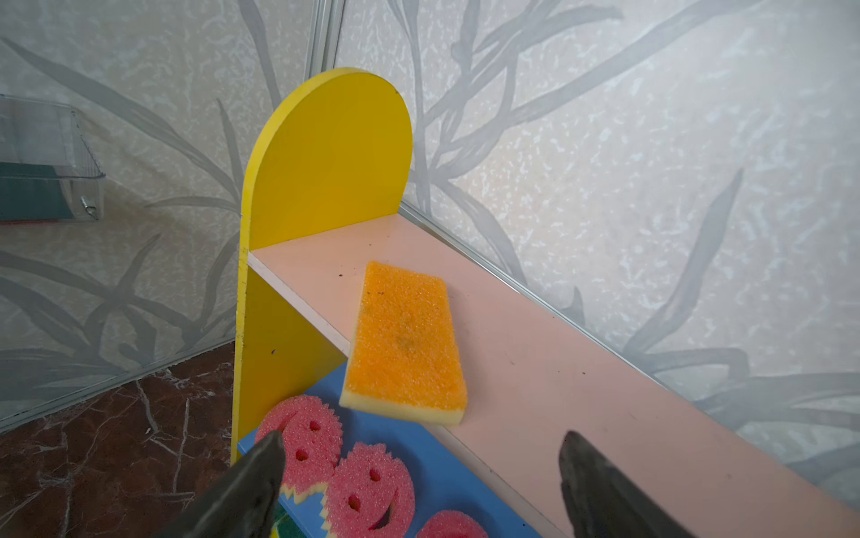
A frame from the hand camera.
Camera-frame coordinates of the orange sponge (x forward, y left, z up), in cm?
(16.9, 0.8, -5.8)
